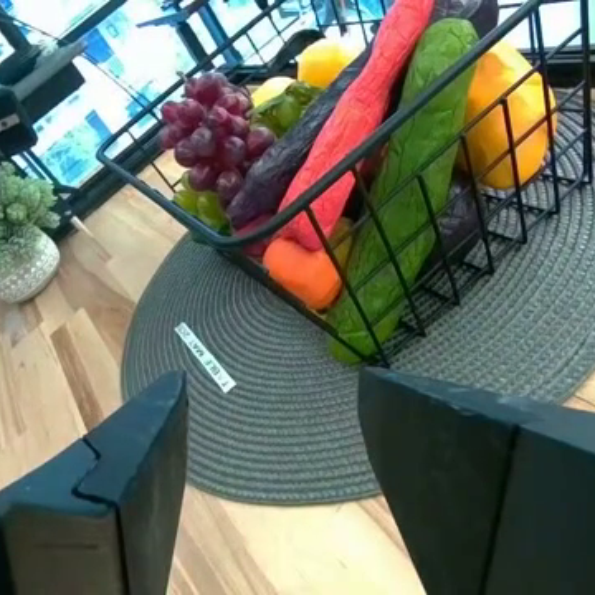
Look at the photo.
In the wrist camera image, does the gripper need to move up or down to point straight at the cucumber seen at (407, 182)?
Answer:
Up.
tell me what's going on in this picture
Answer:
a black wire basket full of what look like fake fruits and vegetables sits on a round woven mat on a wooden surface. dark gripper jaws reach in from the bottom of the view, and there's a small plant in a pale pot off to the left. bright windows are in the background.
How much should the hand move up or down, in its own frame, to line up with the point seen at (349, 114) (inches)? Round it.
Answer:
2in up.
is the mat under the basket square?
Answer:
no, the mat under the basket is round.
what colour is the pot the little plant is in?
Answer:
white or off-white
